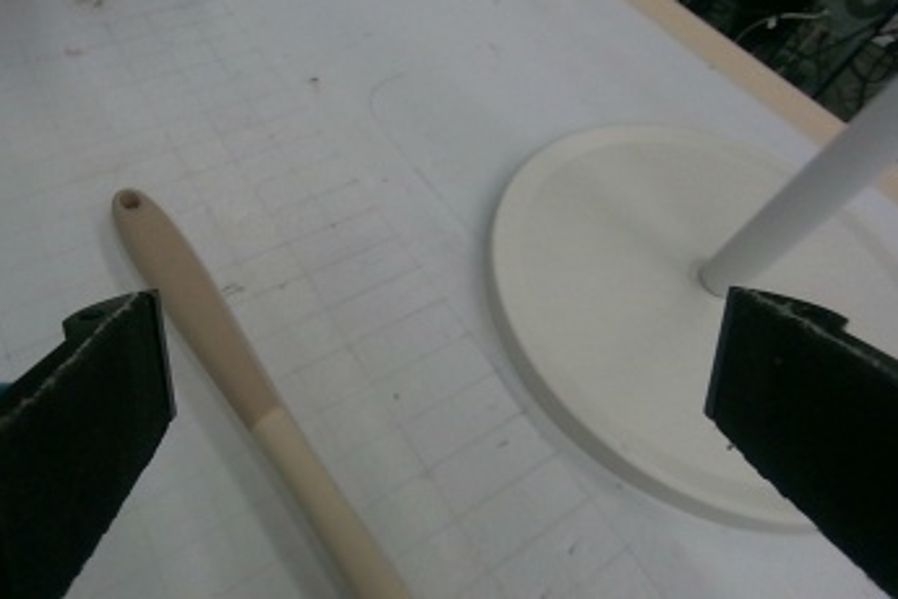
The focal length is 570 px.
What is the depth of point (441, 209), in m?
0.279
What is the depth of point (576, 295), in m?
0.245
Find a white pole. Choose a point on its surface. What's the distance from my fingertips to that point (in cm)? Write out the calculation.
Where the fingertips would meet: pixel (421, 329), depth ≈ 11.2 cm
White pole: pixel (886, 134), depth ≈ 18.0 cm
Ahead = object depth − fingertip depth = 18.0 − 11.2 = 6.8 cm
Right of the fingertips ≈ 15.5 cm
Down from the fingertips ≈ -5.8 cm
Distance = √(ahead² + right² + down²) = √(6.8² + 15.5² + (-5.8)²) = 17.9 cm
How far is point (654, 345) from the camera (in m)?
0.235
